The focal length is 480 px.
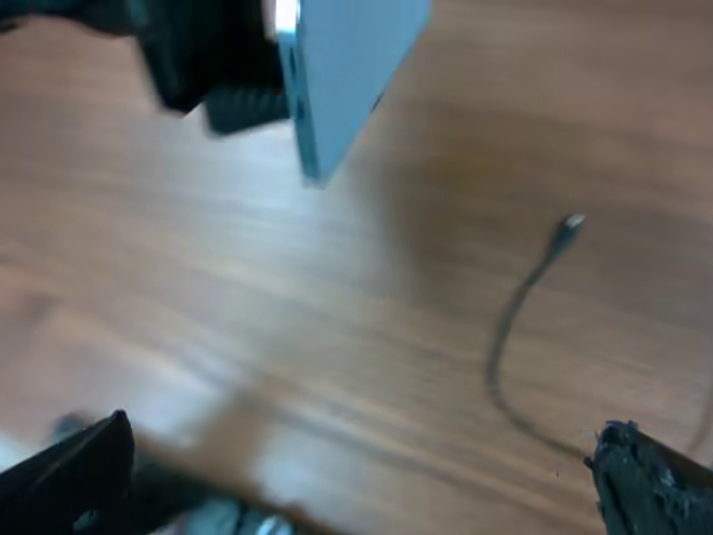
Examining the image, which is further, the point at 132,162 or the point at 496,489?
the point at 132,162

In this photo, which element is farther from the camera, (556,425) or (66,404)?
(66,404)

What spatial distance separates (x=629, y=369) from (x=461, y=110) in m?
0.258

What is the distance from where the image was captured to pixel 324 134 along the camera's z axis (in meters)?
0.164

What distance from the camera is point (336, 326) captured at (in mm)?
454

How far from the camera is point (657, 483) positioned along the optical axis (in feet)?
0.244

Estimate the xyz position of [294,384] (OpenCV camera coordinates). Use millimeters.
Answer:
(-59, 112, 464)

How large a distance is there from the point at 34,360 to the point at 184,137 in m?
0.320

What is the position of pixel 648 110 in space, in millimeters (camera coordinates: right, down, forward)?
(236, -127, 383)

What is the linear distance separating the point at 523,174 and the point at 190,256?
1.114 ft

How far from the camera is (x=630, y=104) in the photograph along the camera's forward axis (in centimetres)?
38.7

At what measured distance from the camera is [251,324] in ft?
1.582

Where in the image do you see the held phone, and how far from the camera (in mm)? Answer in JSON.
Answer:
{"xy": [337, 67], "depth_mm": 161}

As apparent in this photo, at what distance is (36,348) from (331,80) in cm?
57.5

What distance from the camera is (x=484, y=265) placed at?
0.415 m

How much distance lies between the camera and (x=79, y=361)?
1.799ft

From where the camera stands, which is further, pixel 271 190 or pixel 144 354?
pixel 144 354

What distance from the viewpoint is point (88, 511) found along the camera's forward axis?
8.3cm
